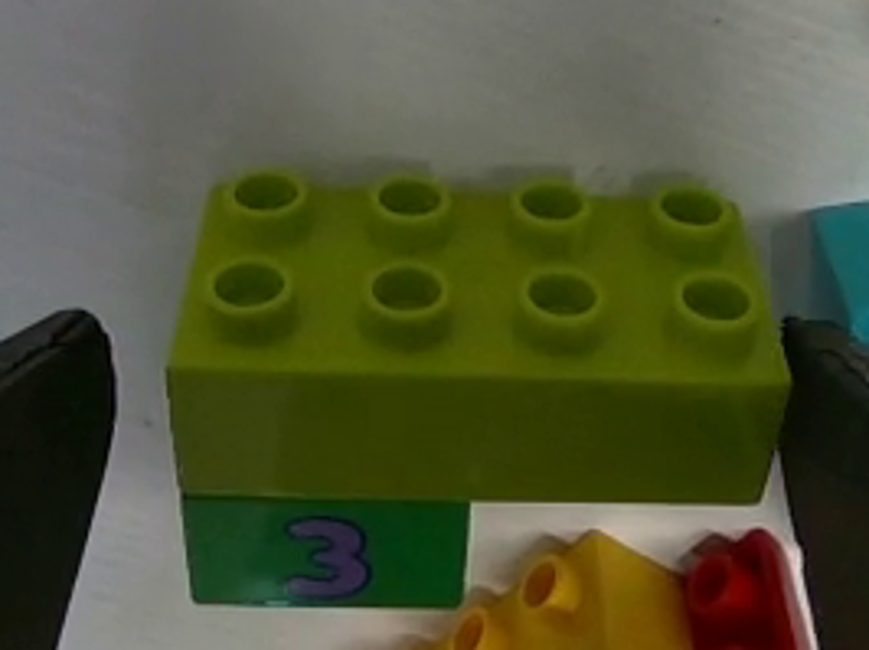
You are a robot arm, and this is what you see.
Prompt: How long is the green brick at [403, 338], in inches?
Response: 2.3 inches

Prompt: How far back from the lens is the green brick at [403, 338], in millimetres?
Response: 118 millimetres

